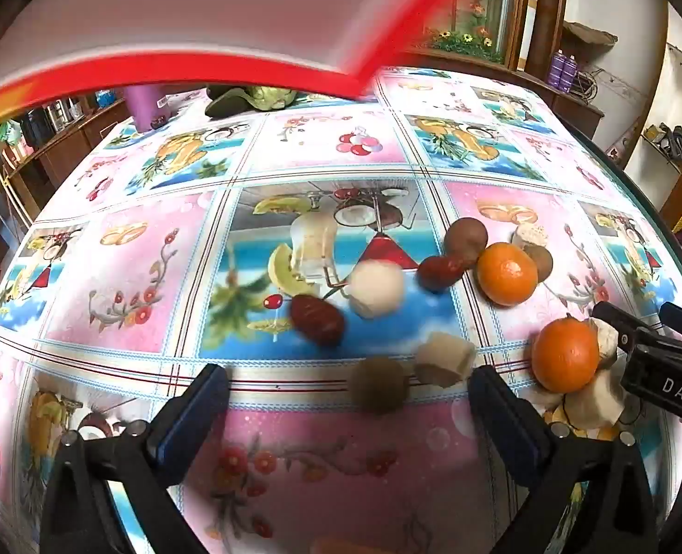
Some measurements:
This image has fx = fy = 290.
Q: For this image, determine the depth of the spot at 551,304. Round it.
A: Approximately 13cm.
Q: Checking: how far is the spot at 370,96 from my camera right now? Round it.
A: The depth is 31cm.
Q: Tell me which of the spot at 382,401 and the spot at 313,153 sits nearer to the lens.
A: It's the spot at 382,401.
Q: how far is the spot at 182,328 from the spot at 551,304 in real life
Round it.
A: My estimate is 19cm.
